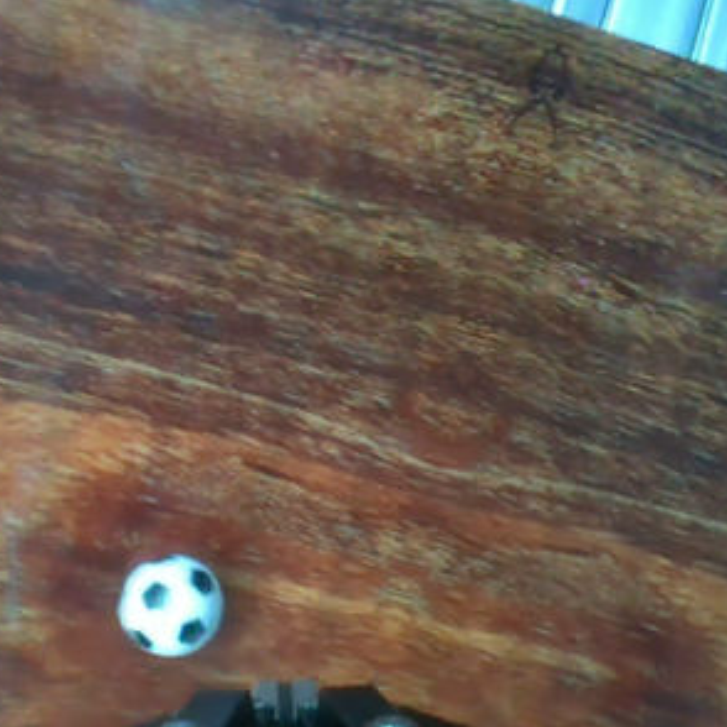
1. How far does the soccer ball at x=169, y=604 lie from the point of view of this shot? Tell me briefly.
0.368 m.
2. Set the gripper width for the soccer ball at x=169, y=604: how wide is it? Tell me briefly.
About 0.033 m, judging by the image.
